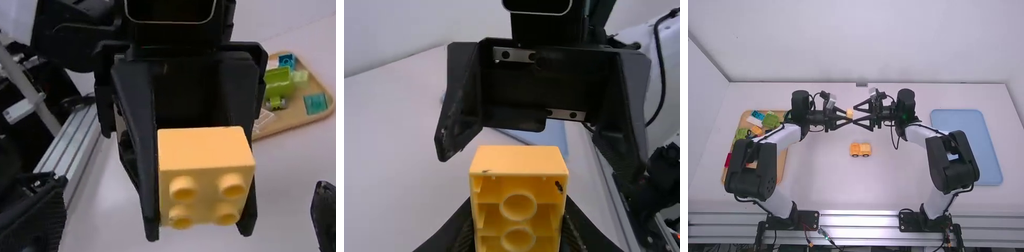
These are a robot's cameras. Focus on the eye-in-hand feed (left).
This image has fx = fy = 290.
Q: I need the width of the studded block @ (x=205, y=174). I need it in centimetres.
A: I'd say 3.1 cm.
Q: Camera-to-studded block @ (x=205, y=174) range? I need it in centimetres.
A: About 9.6 cm.
